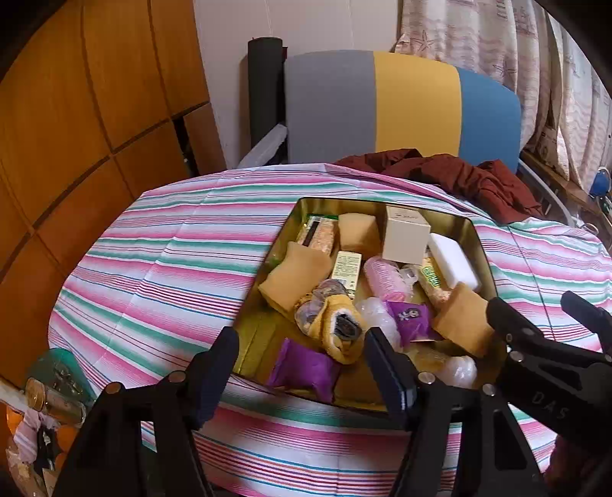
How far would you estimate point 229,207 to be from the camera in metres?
0.457

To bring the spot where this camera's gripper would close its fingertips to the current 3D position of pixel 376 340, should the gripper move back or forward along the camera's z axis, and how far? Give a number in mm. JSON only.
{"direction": "back", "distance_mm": 28}

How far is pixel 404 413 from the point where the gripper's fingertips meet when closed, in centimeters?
7.7

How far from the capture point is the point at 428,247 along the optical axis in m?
0.289

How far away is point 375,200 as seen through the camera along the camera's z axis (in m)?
0.404

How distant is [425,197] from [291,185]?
28.3 cm

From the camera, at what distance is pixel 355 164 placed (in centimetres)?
67.2

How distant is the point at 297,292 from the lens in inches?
9.52

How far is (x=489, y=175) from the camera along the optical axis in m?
0.355

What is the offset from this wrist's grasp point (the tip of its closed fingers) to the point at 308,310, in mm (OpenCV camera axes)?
(7, 2, 70)

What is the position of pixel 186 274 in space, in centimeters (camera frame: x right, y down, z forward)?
(-18.0, 1.2, 34.1)

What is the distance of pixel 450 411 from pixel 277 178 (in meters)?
0.522

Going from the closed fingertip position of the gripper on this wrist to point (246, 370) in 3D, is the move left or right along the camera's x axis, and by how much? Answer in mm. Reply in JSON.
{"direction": "left", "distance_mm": 59}

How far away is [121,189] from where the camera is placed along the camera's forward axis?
0.620 meters

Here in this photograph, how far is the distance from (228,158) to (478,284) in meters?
1.486

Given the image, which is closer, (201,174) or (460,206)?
(460,206)

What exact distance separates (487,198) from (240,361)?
0.525m

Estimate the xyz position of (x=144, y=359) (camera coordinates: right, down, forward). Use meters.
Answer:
(-0.207, 0.123, 0.244)

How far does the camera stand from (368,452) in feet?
0.535

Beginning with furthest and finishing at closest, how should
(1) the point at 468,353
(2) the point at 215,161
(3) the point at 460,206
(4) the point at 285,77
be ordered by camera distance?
(2) the point at 215,161
(4) the point at 285,77
(3) the point at 460,206
(1) the point at 468,353

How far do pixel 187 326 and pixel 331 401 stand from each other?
20.2 cm

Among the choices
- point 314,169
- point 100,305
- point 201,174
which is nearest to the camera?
point 100,305

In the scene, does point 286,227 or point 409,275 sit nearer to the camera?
point 409,275

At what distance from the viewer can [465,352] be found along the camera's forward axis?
20.2 centimetres

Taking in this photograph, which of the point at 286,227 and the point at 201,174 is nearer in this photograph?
the point at 286,227

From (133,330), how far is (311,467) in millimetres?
297

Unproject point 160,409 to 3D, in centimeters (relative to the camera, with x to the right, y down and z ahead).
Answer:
(-4.6, 4.7, 5.7)
